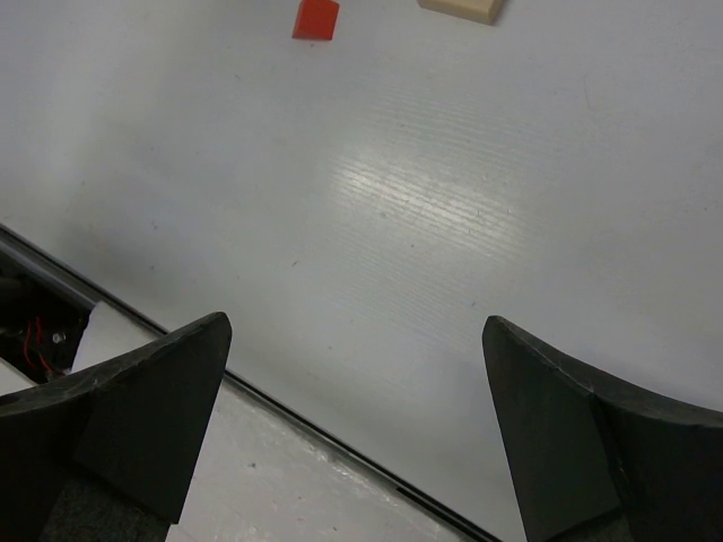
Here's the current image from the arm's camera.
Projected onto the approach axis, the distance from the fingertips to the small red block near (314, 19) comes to 30 cm.
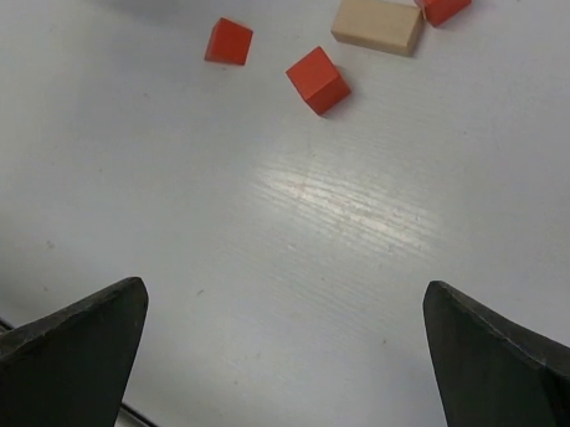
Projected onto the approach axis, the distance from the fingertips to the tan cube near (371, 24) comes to 24 cm.
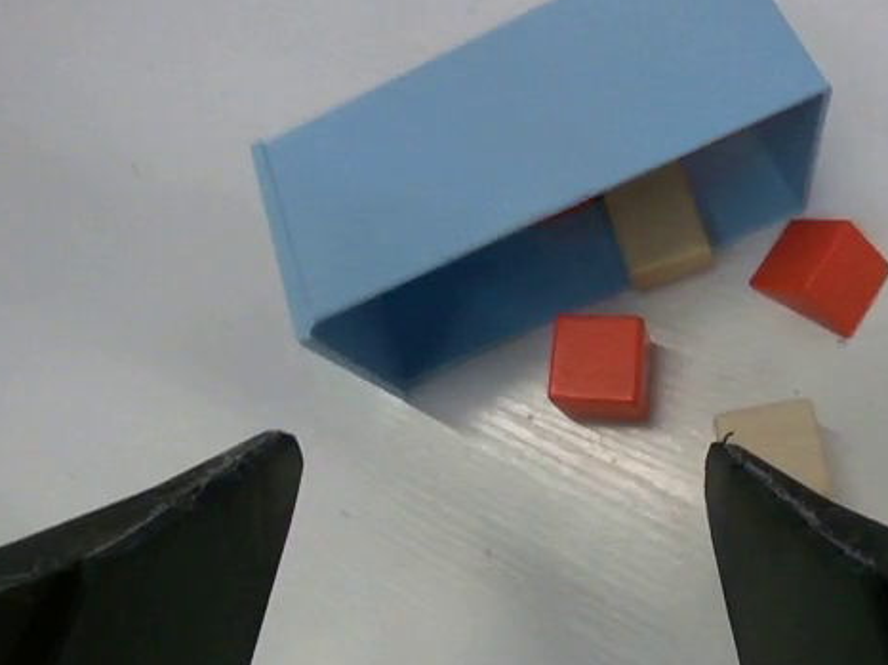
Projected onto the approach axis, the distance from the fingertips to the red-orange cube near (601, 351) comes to 8 cm.
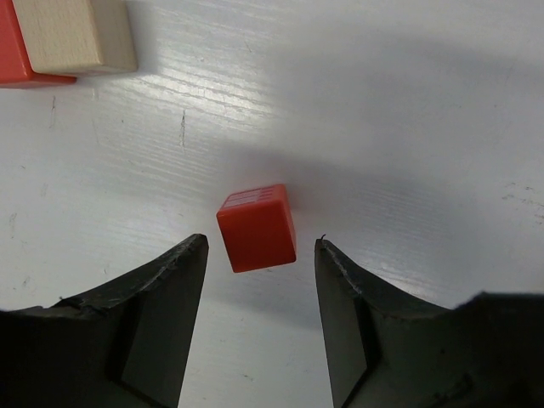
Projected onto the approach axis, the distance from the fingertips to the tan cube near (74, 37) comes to 4 cm.
